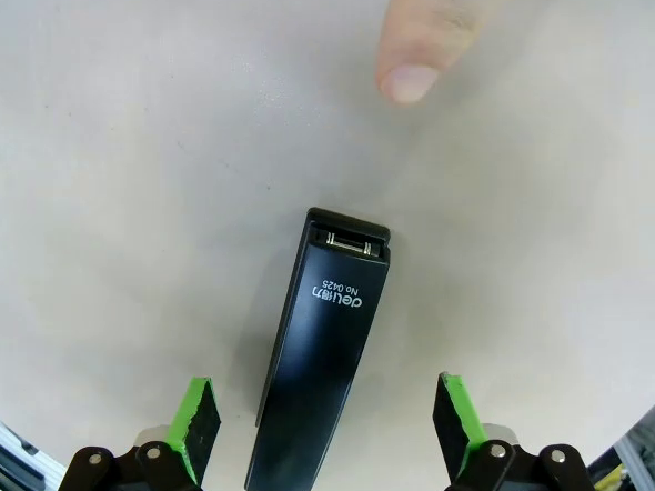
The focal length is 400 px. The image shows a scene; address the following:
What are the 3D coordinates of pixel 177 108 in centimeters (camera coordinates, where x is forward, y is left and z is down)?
(14.0, 5.7, -5.3)

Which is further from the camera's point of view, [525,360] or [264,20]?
[525,360]

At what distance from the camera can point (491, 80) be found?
0.131m

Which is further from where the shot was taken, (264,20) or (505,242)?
(505,242)

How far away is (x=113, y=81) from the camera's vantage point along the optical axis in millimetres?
136

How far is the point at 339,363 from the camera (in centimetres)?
13.0

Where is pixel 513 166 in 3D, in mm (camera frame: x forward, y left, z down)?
(142, -72, -31)

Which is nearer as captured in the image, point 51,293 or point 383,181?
point 383,181

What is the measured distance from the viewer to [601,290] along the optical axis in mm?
160

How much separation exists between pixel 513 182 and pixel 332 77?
0.260 ft

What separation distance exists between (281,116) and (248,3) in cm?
4.4

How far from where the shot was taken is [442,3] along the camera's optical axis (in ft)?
0.398

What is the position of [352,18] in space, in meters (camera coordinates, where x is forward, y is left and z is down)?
(0.126, -0.009, -0.080)

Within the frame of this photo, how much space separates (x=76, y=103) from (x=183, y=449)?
0.141 metres

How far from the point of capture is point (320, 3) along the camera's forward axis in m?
0.124

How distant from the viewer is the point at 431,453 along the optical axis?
0.667 feet

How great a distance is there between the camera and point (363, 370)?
0.181m

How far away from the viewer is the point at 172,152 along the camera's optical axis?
0.147 meters

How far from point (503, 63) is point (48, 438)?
14.34 inches

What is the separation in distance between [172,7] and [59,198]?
0.099m

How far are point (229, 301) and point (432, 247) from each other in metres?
0.089
